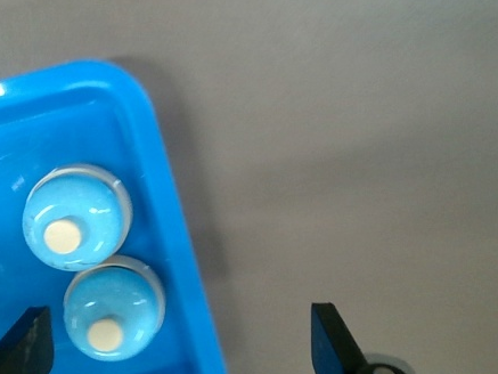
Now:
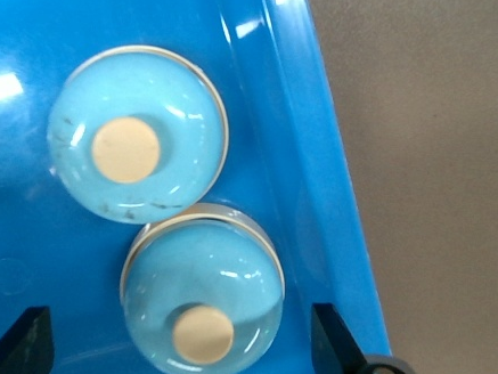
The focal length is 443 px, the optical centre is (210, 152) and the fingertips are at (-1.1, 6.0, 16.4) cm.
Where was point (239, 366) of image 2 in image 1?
[130, 353]
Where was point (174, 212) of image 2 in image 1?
[93, 265]
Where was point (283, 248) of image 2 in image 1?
[166, 280]
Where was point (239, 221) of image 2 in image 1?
[134, 267]
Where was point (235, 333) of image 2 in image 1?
[126, 334]
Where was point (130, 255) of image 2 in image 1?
[69, 287]
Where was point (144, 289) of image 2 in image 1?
[76, 307]
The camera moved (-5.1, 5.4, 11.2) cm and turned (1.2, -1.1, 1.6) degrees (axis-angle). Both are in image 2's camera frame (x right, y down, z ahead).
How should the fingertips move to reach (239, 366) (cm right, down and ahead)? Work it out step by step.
Same point in image 1: (130, 353)
Lens distortion: small
Without the rotation = (130, 353) rotated by (-1.2, 1.1, -1.6) degrees = (144, 366)
Parallax in x = 144 − 239 = -95 px
Pixels from centre = 144 − 210 = -66 px
Depth = (focal length × move right − pixels from centre × move ahead) ÷ parallax = (443 × (-5.1) − (-66) × 11.2) ÷ (-95) = (-2259.3 − (-739.2)) ÷ (-95) = -1520.1 ÷ (-95) = 16.0 cm
Right of the camera = (x − centre x) × depth ÷ focal length = (239 − 210) × 16.0 ÷ 443 = 1.0 cm
Down from the camera = (y − centre y) × depth ÷ focal length = (366 − 152) × 16.0 ÷ 443 = 7.7 cm
From the fingertips = (right, down, depth) − fingertips = (1.0, 7.7, 16.0) − (-1.1, 6.0, 16.4) = (2.1, 1.7, -0.4) cm
Between the fingers? no
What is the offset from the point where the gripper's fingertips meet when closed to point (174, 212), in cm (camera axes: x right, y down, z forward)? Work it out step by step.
Same point in image 1: (93, 265)
Lens distortion: small
Without the rotation = (93, 265) rotated by (-1.2, 1.1, -1.6) degrees = (105, 277)
Parallax in x = 105 − 174 = -69 px
Pixels from centre = 105 − 210 = -105 px
Depth = (focal length × move right − pixels from centre × move ahead) ÷ parallax = (443 × (-5.1) − (-105) × 11.2) ÷ (-69) = (-2259.3 − (-1176)) ÷ (-69) = -1083.3 ÷ (-69) = 15.7 cm
Right of the camera = (x − centre x) × depth ÷ focal length = (174 − 210) × 15.7 ÷ 443 = -1.3 cm
Down from the camera = (y − centre y) × depth ÷ focal length = (212 − 152) × 15.7 ÷ 443 = 2.1 cm
From the fingertips = (right, down, depth) − fingertips = (-1.3, 2.1, 15.7) − (-1.1, 6.0, 16.4) = (-0.2, -3.9, -0.7) cm
Between the fingers? no
